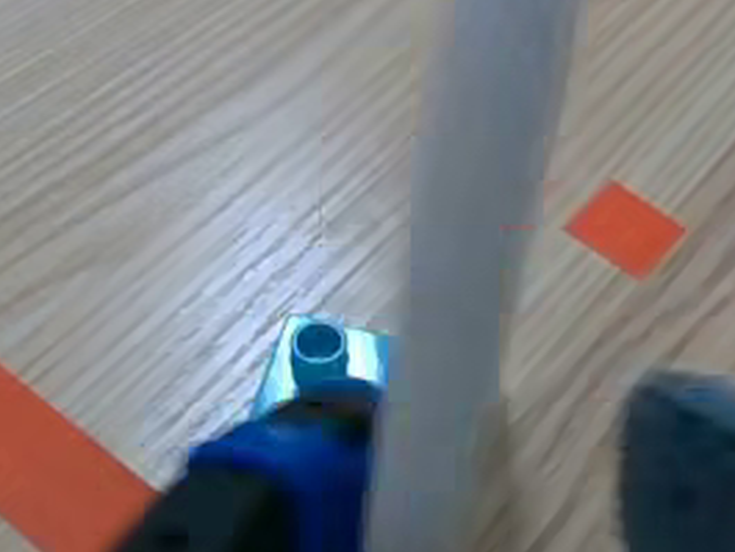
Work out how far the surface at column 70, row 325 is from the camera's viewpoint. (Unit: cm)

It's 20.9 centimetres away.

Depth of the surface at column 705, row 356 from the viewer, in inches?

It's roughly 8.3 inches from the lens.

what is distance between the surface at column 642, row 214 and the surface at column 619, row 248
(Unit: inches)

About 0.5 inches, straight-line.

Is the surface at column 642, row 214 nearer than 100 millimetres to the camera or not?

No.

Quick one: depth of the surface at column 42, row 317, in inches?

About 8.3 inches from the camera.

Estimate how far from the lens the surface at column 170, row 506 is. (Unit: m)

I'd say 0.107 metres.

